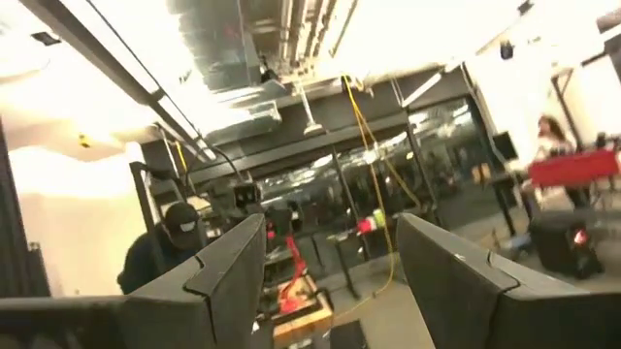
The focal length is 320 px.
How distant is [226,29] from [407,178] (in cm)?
369.5

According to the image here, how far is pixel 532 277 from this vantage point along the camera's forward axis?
6.5cm

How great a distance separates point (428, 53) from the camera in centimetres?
432.8

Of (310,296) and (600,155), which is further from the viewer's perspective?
(600,155)

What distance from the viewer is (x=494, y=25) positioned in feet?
9.431

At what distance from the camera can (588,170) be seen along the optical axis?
8.632ft

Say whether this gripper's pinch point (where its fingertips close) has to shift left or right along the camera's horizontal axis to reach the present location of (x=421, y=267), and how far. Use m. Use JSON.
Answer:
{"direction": "right", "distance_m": 0.021}

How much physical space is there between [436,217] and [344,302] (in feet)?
6.495

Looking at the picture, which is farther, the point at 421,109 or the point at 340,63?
the point at 421,109

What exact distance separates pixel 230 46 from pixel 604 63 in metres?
3.642

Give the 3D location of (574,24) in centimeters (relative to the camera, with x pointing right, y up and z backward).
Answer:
(357.5, 197.0, -420.5)

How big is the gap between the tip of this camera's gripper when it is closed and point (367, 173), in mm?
4993

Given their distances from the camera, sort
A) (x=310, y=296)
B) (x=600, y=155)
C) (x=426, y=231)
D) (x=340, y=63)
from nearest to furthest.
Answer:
(x=426, y=231) < (x=310, y=296) < (x=600, y=155) < (x=340, y=63)

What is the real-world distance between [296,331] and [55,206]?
3190 mm

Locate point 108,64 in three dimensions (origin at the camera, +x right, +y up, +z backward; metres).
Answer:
(-1.015, 0.541, -1.585)

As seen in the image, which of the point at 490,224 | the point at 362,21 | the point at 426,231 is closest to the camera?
the point at 426,231

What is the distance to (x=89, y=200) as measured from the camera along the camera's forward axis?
3.660 meters

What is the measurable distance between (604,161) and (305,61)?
116.43 inches

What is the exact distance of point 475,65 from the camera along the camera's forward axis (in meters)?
5.077

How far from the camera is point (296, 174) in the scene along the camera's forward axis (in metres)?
5.057

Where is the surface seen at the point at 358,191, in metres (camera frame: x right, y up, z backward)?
(0.779, -0.314, -4.973)

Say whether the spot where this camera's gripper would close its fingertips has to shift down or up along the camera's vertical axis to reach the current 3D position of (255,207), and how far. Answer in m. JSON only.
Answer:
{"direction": "down", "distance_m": 0.046}

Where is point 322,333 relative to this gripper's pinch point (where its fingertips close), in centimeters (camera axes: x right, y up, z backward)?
(5.8, -79.4, -146.3)

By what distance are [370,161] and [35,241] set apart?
13.863 ft

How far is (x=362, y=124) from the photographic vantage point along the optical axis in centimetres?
510.4

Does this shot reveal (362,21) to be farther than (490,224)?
No

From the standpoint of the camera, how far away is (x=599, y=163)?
2574 millimetres
